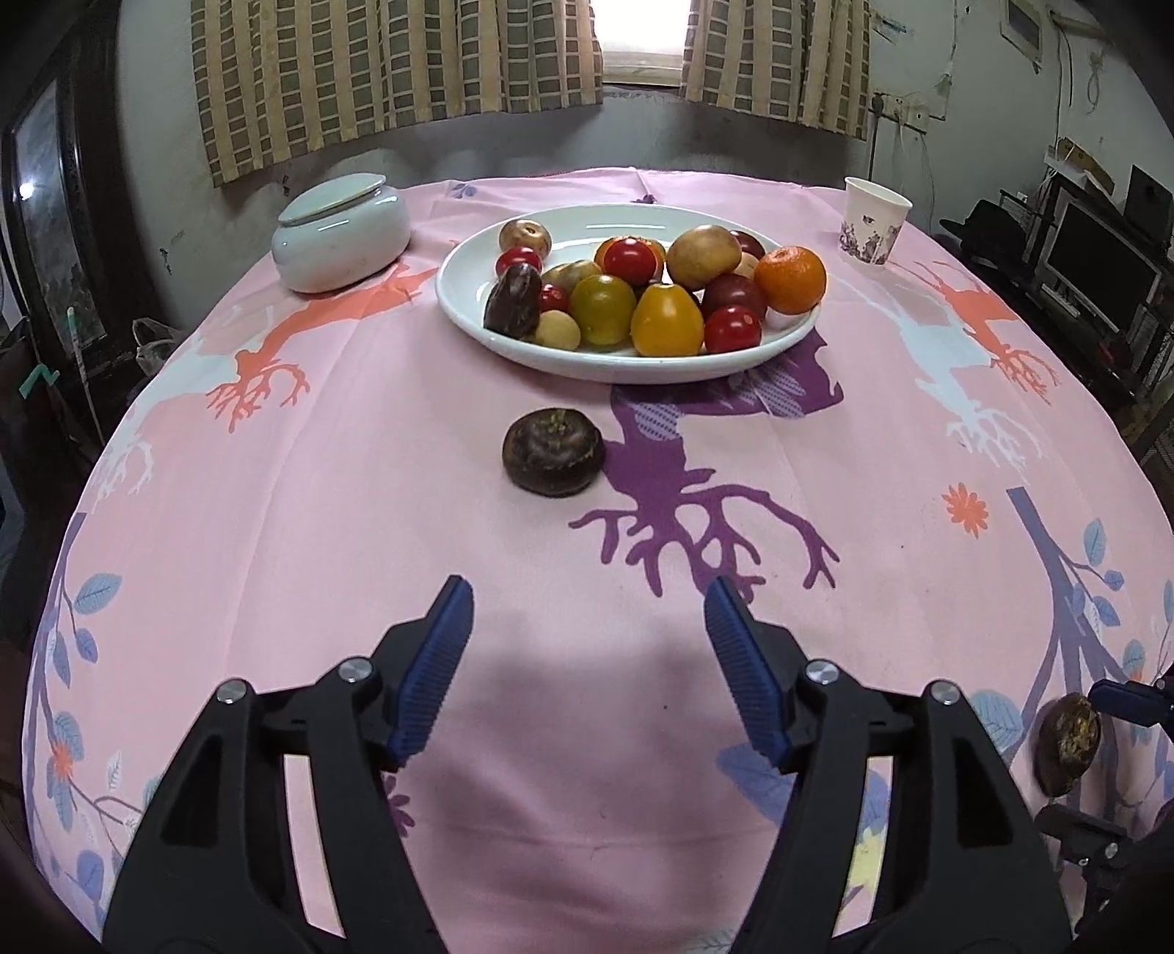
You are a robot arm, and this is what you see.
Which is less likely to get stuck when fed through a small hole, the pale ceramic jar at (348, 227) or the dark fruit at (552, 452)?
The dark fruit.

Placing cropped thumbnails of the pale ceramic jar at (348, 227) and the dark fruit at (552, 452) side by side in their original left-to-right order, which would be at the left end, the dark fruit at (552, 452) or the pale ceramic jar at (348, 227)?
The pale ceramic jar.

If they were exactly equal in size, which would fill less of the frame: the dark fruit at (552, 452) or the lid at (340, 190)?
The lid.

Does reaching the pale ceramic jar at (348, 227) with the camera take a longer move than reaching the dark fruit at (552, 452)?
Yes.

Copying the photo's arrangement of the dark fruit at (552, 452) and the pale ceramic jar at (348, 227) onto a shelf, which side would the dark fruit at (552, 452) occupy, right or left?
Right.

